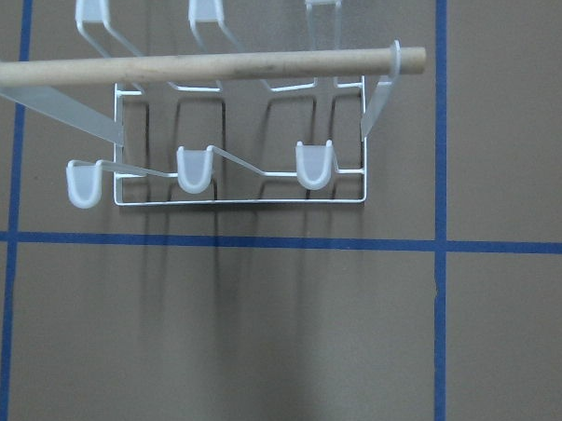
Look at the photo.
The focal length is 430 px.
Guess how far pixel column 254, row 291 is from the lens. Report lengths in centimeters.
39.3 cm
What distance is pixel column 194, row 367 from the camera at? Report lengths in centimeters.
39.4 cm
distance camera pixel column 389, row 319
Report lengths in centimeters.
38.3 cm
